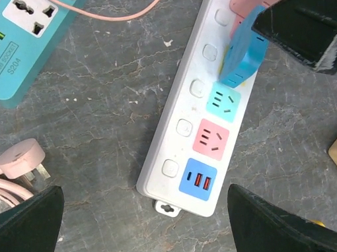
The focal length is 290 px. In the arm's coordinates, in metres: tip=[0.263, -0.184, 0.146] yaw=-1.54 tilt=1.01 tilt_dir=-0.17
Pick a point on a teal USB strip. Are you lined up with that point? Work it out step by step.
Teal USB strip: at (15, 44)
Spot straight below the gripper: (102, 188)
Gap right in the image ≈ -0.078 m
Gap up in the image ≈ 0.118 m
Image right, in the arm's axes = (cos(yaw), sin(yaw)) = (cos(-1.54), sin(-1.54)) = (0.031, -1.000)
Image up, in the arm's axes = (-sin(yaw), cos(yaw)) = (1.000, 0.031)
Move = gap right * image right + gap up * image up = -0.078 * (0.031, -1.000) + 0.118 * (1.000, 0.031) = (0.116, 0.082) m
New position = tip + move = (0.263, -0.184) + (0.116, 0.082) = (0.379, -0.102) m
Distance to move = sqrt(0.116^2 + 0.082^2) = 0.142 m
Lined up (within 0.02 m)? 0.142 >= 0.02, so no
